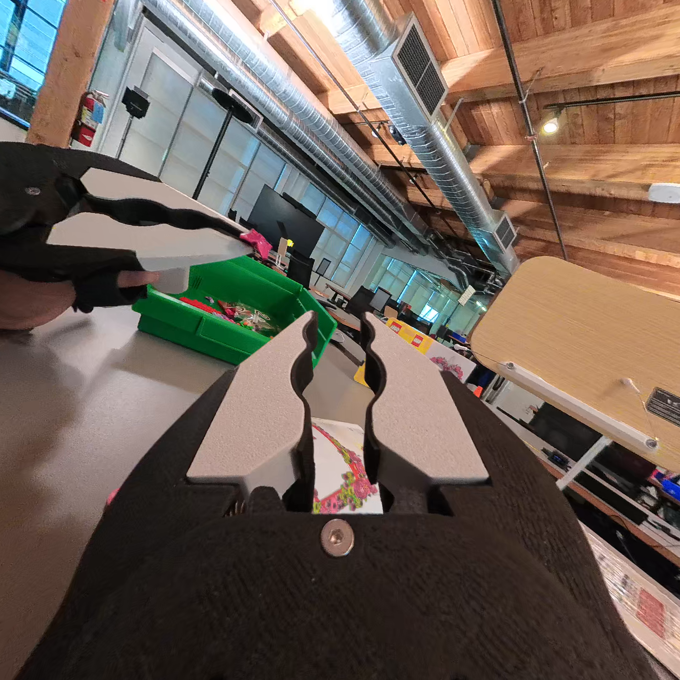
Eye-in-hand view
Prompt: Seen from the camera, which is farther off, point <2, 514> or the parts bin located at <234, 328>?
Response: parts bin located at <234, 328>

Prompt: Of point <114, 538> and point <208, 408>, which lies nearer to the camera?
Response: point <114, 538>

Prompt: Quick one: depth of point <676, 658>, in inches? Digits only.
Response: 10.4

